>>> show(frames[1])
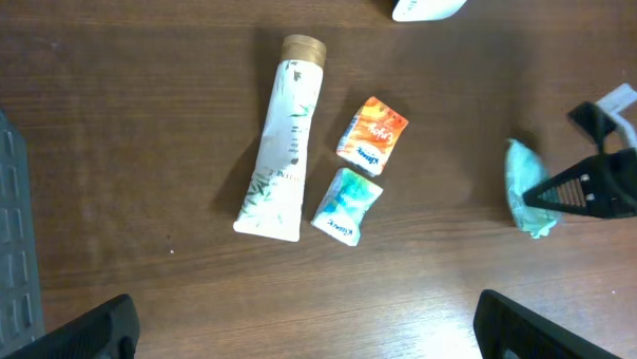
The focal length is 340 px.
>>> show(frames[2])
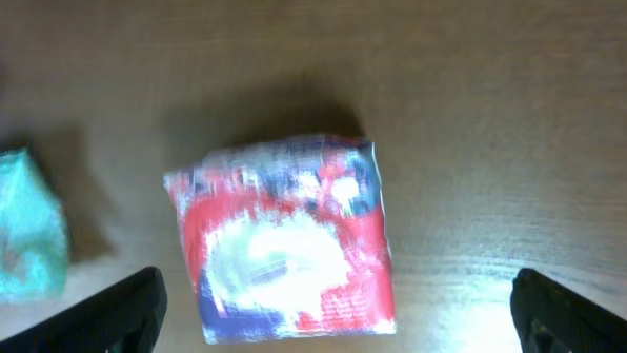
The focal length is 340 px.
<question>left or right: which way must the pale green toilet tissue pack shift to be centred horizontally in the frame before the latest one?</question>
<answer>Left.</answer>
